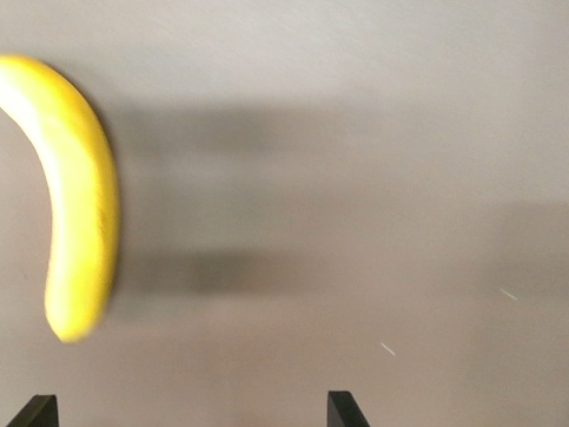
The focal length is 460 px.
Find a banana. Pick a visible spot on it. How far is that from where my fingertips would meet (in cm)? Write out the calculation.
Where the fingertips would meet: at (195, 403), depth: about 16.4 cm
Banana: at (40, 100), depth: about 25.4 cm
Ahead = object depth - fingertip depth = 25.4 - 16.4 = 9.0 cm
Right of the fingertips: about -9.2 cm
Down from the fingertips: about -13.5 cm
Distance = sqrt(ahead^2 + right^2 + down^2) = sqrt(9.0^2 + (-9.2)^2 + (-13.5)^2) = 18.7 cm
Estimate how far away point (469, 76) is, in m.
0.265
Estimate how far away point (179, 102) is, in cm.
27.9
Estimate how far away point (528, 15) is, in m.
0.253
